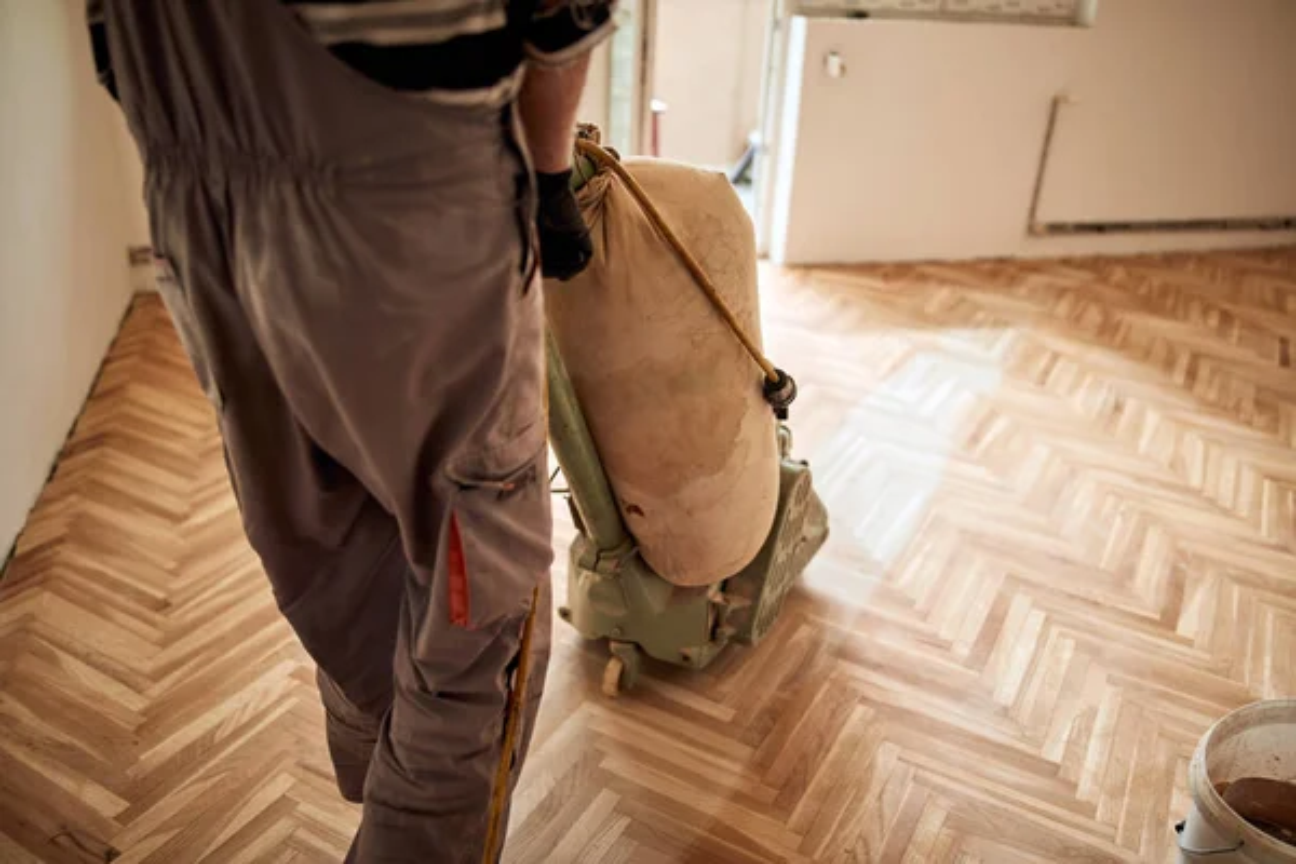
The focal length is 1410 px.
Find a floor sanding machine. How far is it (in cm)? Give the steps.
Position in the image: (672, 422)
Opposite edges: (646, 163), (694, 668)
Size in the image = sqrt((694 - 646)**2 + (668 - 163)**2) = 507 px
Physical size ~ 77.4 cm
Depth = focal length * physical size / size in the image = 1410 * 77.4 / 507 = 215.3 cm
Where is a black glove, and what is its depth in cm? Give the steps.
Position in the image: (560, 227)
Opposite edges: (554, 173), (567, 279)
Size in the image = sqrt((567 - 554)**2 + (279 - 173)**2) = 107 px
Physical size ~ 12.7 cm
Depth = focal length * physical size / size in the image = 1410 * 12.7 / 107 = 167.4 cm
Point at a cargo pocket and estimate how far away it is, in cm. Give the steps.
Position in the image: (497, 532)
Opposite edges: (478, 627), (536, 424)
Size in the image = sqrt((536 - 478)**2 + (627 - 424)**2) = 211 px
Physical size ~ 22.8 cm
Depth = focal length * physical size / size in the image = 1410 * 22.8 / 211 = 152.4 cm
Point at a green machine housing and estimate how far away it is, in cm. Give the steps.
Position in the image: (649, 595)
Opposite edges: (549, 435), (770, 625)
Size in the image = sqrt((770 - 549)**2 + (625 - 435)**2) = 291 px
Physical size ~ 49.6 cm
Depth = focal length * physical size / size in the image = 1410 * 49.6 / 291 = 240.3 cm
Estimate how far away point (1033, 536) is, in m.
3.003
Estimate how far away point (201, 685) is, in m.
2.409
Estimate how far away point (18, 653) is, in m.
2.474
